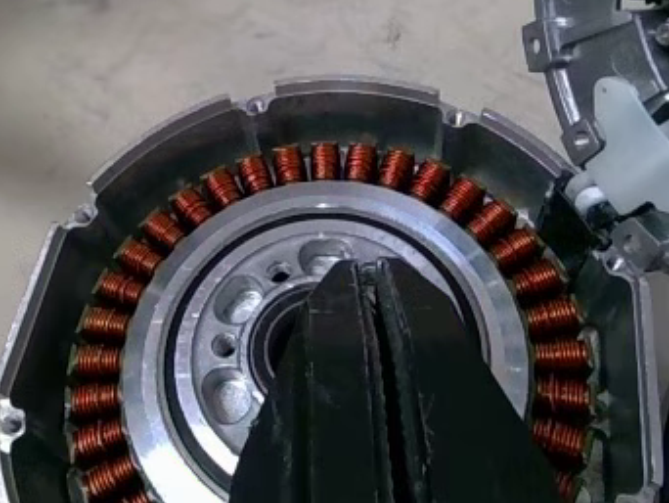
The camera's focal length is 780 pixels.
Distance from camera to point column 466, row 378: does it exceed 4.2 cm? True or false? True
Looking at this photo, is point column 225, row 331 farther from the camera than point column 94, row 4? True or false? False
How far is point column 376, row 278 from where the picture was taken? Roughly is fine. Close to 10 cm.
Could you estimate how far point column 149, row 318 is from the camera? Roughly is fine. Roughly 11 cm from the viewpoint.
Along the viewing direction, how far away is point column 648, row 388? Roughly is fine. 10 cm or so.
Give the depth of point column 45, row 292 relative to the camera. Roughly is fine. Looks like 11 cm.
